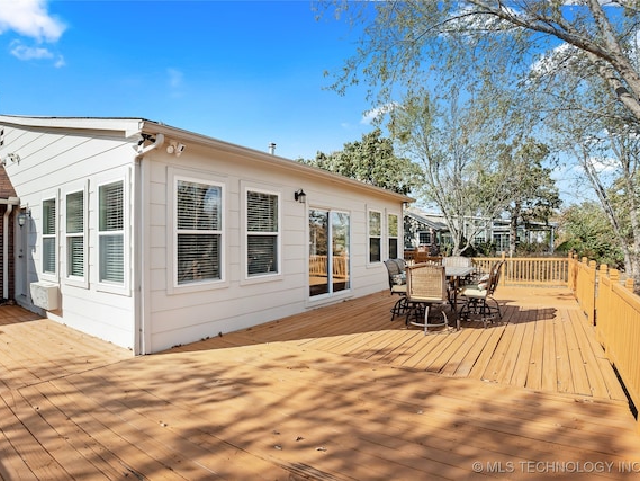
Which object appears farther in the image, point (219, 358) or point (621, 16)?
point (621, 16)

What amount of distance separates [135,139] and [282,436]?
3752mm

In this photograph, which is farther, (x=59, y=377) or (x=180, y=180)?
(x=180, y=180)

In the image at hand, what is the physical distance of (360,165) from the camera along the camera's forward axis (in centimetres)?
1939

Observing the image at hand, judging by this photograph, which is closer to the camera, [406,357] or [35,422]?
[35,422]

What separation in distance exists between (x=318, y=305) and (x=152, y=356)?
3.58 metres

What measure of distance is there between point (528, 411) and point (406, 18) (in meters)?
5.19

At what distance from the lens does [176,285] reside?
4.53m

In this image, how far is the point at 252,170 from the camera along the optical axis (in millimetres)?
5631

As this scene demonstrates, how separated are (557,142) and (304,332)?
22.3 ft

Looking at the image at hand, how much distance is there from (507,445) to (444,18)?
215 inches

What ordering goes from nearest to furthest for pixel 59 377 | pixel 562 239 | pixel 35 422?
pixel 35 422, pixel 59 377, pixel 562 239

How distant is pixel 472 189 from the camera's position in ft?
43.5

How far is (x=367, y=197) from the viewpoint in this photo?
9.08 m

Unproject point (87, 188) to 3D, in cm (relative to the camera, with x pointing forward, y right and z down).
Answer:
(510, -340, -76)

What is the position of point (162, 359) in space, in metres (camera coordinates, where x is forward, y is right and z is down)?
(4.13, -1.86, 1.41)

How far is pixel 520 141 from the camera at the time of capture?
21.4 feet

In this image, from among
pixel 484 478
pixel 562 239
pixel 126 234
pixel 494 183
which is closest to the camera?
pixel 484 478

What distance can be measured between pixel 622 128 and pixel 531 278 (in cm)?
480

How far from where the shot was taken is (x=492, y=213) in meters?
14.1

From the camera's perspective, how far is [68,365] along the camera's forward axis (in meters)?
3.99

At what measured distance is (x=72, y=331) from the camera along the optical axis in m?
5.43

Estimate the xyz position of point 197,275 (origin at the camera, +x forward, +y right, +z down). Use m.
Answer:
(4.85, -1.70, 0.48)
